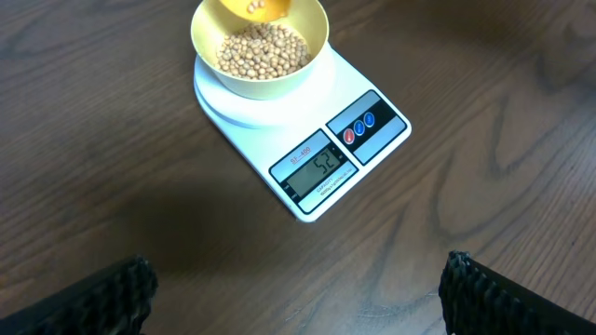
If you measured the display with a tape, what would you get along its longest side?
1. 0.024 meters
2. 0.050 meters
2
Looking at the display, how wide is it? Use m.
0.021 meters.
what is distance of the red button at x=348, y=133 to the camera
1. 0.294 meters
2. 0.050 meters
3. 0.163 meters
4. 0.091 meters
1
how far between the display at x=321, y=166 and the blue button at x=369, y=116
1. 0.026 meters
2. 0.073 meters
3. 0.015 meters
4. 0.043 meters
2
